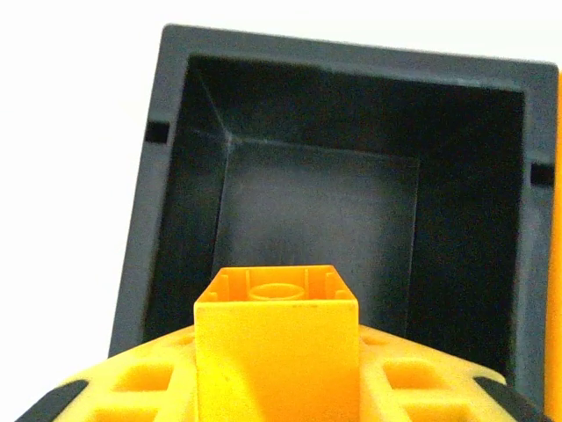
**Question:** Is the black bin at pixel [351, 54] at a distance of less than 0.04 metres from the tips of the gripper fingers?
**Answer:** Nope.

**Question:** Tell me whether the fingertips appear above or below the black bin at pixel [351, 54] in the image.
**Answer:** The fingertips appear below the black bin at pixel [351, 54] in the image.

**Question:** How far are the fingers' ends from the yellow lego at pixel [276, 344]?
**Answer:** 3.2 centimetres from the fingertips.

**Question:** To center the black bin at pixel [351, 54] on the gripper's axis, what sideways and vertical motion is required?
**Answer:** Move 2.2 centimetres to the right and 7.0 centimetres up.

